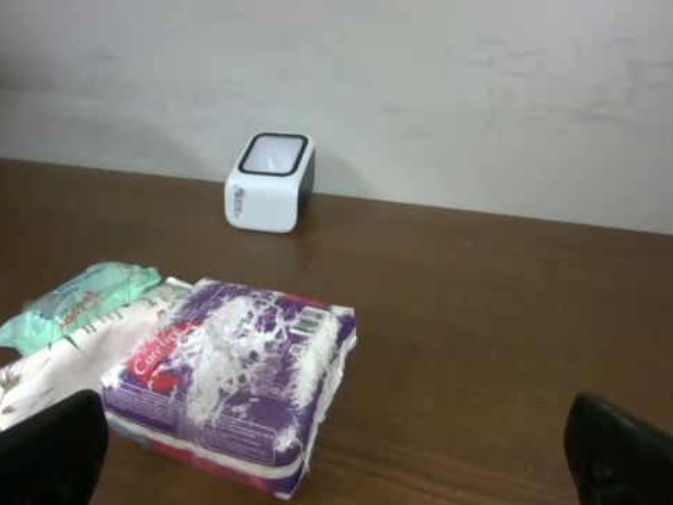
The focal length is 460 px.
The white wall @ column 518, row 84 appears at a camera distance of 52 centimetres.
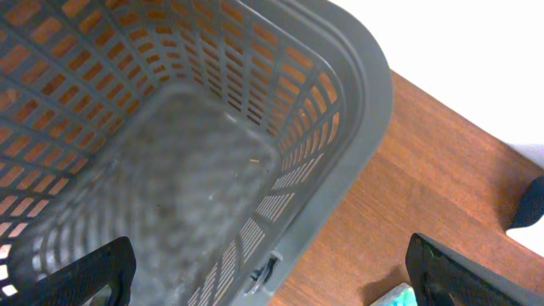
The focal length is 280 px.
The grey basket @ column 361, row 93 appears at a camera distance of 16 centimetres.
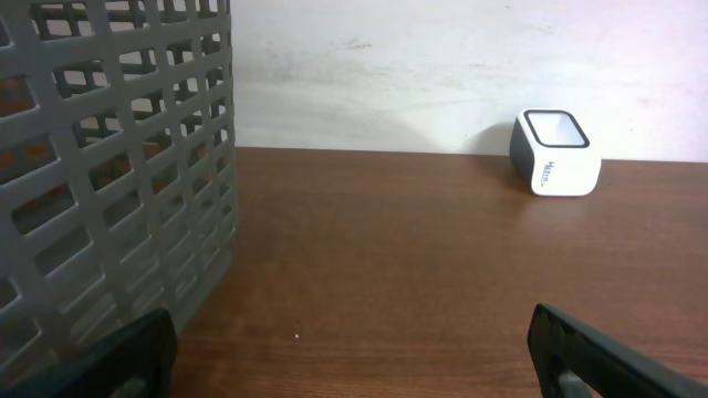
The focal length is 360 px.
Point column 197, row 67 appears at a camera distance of 22 centimetres.
